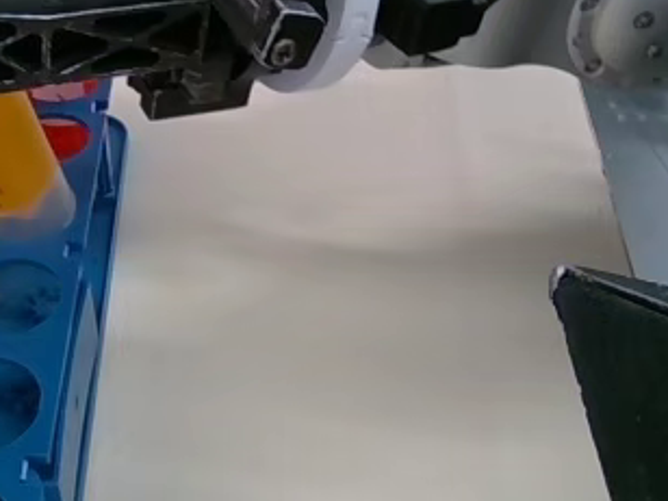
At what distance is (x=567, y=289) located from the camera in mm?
104

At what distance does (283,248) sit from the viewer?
0.979ft

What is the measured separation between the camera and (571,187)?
34.0 centimetres

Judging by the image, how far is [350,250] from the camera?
0.301 meters

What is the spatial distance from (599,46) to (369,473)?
13.6cm

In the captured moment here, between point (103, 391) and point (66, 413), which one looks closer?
point (66, 413)

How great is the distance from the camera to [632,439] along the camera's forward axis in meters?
0.090

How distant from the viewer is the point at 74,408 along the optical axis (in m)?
0.210

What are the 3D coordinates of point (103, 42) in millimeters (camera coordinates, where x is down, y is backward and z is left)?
(-45, -180, 50)

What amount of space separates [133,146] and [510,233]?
14.6cm

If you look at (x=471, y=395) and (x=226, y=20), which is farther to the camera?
(x=471, y=395)

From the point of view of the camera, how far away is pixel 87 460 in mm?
226

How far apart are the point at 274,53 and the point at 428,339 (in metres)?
0.123

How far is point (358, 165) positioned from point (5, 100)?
6.56 inches

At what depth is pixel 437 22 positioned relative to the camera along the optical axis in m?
0.219

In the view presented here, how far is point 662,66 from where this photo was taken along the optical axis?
0.261 metres

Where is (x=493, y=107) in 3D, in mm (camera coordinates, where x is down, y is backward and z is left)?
(-61, -377, -66)

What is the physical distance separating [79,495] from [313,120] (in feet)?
0.632

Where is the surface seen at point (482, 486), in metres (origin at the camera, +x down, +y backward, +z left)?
(0.063, -0.235, -0.039)

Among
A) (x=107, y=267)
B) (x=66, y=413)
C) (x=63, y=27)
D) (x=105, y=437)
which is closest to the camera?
(x=63, y=27)

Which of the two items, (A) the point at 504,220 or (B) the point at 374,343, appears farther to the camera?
(A) the point at 504,220

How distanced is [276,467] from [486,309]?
92 mm

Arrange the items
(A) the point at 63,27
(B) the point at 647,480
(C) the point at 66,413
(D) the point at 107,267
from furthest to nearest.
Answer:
(D) the point at 107,267
(C) the point at 66,413
(A) the point at 63,27
(B) the point at 647,480
